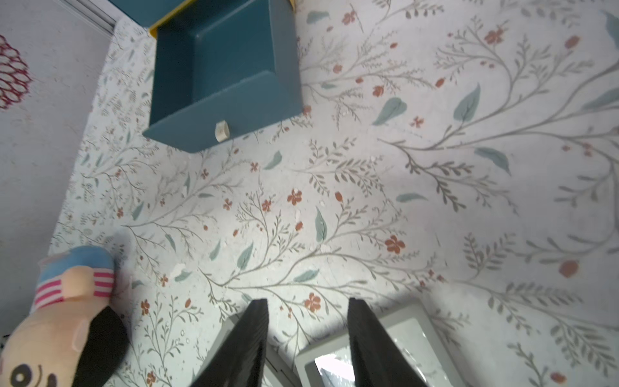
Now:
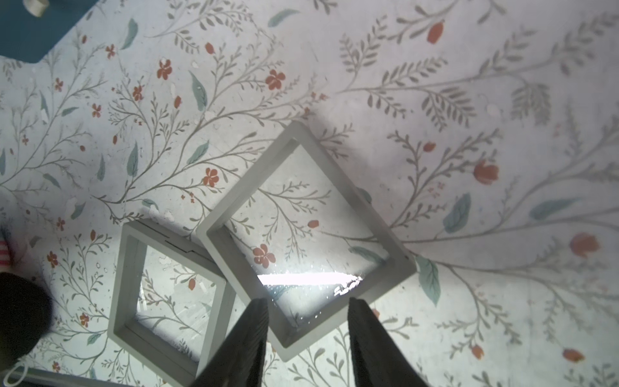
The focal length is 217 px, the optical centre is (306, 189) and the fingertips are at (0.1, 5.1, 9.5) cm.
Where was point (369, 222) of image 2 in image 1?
out of view
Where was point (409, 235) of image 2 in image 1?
out of view
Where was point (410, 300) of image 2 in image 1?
out of view
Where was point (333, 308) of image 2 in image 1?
out of view
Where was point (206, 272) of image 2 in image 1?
out of view
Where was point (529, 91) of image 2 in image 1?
out of view
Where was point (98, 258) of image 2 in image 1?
[184, 326]
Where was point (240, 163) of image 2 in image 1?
[344, 303]
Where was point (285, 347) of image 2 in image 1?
out of view
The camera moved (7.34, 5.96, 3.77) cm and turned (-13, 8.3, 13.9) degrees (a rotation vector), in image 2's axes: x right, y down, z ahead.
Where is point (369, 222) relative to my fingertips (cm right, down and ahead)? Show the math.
In image 1: out of view, so can't triangulate
Depth by eye ≈ 13.2 cm
Right of the camera = (x - centre x) · depth / focal length = (369 - 306) · 13.2 / 217 = 3.8 cm
Down from the camera = (y - centre y) · depth / focal length = (222 - 189) · 13.2 / 217 = 2.0 cm
From the fingertips = (right, down, depth) - fingertips = (3.8, 2.0, 13.2) - (0.1, 5.1, 9.5) = (3.7, -3.1, 3.7) cm
Would the fingertips close on that exact spot? no
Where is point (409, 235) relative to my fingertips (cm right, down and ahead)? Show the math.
In image 1: out of view, so can't triangulate
Depth by eye ≈ 13.9 cm
Right of the camera = (x - centre x) · depth / focal length = (409 - 306) · 13.9 / 217 = 6.6 cm
Down from the camera = (y - centre y) · depth / focal length = (235 - 189) · 13.9 / 217 = 2.9 cm
From the fingertips = (right, down, depth) - fingertips = (6.6, 2.9, 13.9) - (0.1, 5.1, 9.5) = (6.5, -2.2, 4.4) cm
Would the fingertips close on that exact spot? no
